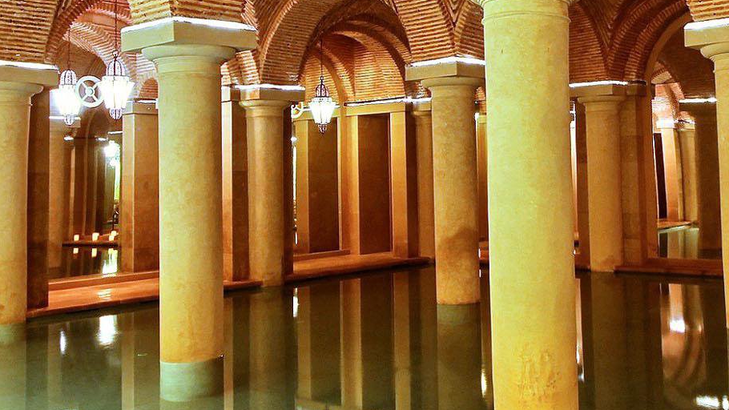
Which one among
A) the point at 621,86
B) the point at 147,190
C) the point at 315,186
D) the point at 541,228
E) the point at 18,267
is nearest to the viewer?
the point at 541,228

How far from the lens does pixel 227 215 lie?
48.0 feet

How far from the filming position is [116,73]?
37.2ft

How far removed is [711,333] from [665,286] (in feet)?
13.1

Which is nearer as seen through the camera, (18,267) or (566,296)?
(566,296)

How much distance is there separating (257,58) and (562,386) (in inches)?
437

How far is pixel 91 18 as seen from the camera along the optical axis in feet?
58.5

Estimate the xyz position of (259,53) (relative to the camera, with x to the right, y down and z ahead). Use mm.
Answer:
(-1822, -2729, 14949)

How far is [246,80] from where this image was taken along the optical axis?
15.2 meters

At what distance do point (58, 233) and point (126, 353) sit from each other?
11907 mm

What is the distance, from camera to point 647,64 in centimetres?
1512

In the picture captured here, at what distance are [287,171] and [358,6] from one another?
3.49 m

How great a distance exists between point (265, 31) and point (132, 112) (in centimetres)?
366

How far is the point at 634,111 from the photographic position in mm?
15073

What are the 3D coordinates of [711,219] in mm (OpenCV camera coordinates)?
(7142, 324, 16138)

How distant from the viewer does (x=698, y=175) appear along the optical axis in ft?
53.9

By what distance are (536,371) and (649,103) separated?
38.0ft

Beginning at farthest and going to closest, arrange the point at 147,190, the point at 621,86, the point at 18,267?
the point at 147,190, the point at 621,86, the point at 18,267

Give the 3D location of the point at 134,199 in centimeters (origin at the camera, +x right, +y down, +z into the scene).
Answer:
(-431, -15, 1670)

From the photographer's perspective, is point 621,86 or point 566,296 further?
point 621,86

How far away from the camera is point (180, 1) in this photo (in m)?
7.72

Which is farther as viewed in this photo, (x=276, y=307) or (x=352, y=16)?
(x=352, y=16)

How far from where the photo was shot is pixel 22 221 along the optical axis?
10.8 metres
